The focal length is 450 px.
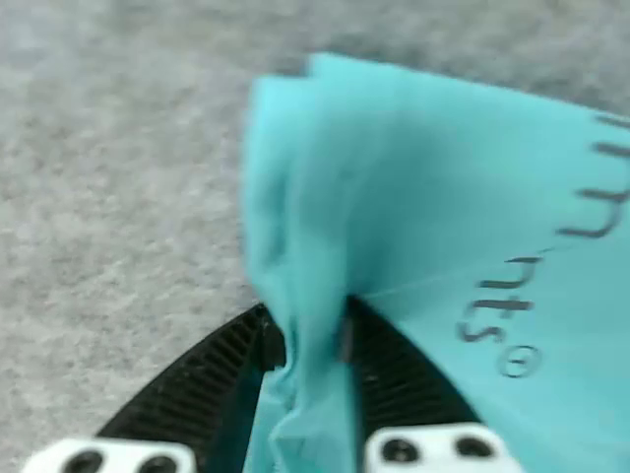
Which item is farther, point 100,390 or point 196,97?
point 100,390

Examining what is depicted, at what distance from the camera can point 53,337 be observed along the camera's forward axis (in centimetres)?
10.5

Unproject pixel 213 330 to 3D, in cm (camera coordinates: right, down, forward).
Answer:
(-2.2, 2.3, 10.5)

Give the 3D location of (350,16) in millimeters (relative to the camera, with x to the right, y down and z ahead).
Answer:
(7, -31, 64)

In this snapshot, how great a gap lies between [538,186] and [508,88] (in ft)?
0.067

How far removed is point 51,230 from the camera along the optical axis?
0.086 metres

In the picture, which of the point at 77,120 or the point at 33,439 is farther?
the point at 33,439

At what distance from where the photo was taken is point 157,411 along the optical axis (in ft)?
0.280

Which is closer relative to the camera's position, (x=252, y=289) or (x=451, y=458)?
(x=451, y=458)

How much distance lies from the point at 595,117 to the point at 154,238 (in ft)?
0.268

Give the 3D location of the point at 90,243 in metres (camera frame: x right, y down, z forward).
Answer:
(-0.042, 0.002, 0.088)

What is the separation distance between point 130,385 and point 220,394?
0.042 m

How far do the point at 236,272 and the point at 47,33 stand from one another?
0.053 metres

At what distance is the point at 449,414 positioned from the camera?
8.3 centimetres

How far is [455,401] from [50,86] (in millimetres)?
89

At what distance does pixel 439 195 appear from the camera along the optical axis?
0.276 ft

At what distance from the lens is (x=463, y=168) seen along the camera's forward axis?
0.080 meters

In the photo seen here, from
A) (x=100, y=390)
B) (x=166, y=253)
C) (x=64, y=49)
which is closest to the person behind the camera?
(x=64, y=49)

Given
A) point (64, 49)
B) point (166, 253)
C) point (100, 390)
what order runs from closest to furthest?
point (64, 49), point (166, 253), point (100, 390)

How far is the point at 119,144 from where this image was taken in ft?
0.248

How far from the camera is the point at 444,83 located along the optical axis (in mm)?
71

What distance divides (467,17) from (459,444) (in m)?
0.067

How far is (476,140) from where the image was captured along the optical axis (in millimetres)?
77
